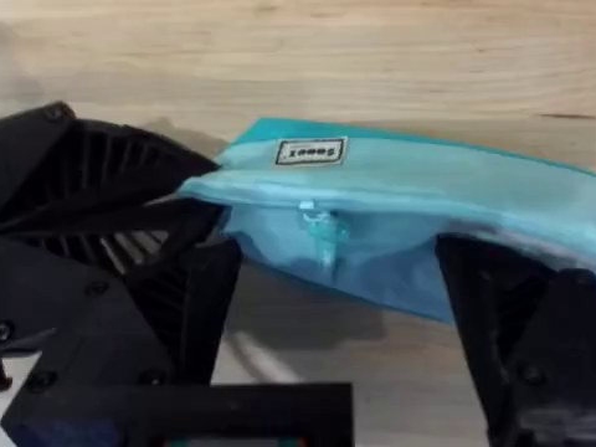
Operator: How far does the camera sit from the surface at (435, 405)?
Robot: About 0.253 meters.
Operator: What's the camera depth reading for the bag at (455, 212)?
Robot: About 0.183 meters.
Operator: please estimate depth for the surface at (260, 221)
Robot: 0.216 meters.
